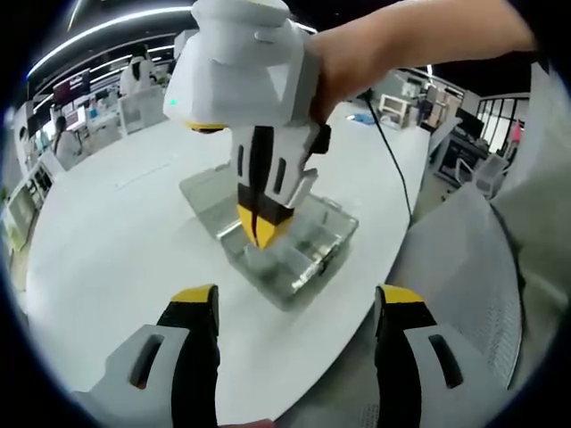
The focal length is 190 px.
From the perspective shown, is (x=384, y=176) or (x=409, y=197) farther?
(x=384, y=176)

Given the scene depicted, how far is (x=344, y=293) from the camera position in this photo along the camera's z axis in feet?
0.75

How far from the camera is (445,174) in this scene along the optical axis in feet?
7.07

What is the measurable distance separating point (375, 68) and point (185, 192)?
0.921ft

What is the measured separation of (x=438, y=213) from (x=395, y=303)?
0.910 feet

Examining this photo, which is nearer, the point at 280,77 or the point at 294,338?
the point at 280,77

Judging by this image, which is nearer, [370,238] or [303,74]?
[303,74]

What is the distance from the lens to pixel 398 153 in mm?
638

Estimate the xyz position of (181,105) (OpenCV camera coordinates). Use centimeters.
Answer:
(-4.9, -4.5, 6.4)

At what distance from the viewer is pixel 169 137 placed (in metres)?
0.61

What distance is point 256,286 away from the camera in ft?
0.74

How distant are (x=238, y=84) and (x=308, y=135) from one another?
0.172 feet

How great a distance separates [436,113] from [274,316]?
5.41 m

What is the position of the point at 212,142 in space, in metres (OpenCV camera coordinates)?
(-0.265, -0.215, 0.562)

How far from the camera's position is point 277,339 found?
0.18m

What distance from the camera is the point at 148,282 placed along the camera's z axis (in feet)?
0.65

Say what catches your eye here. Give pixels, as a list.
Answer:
- clear fixture (299, 254)

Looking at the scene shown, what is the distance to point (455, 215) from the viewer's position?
0.714 ft
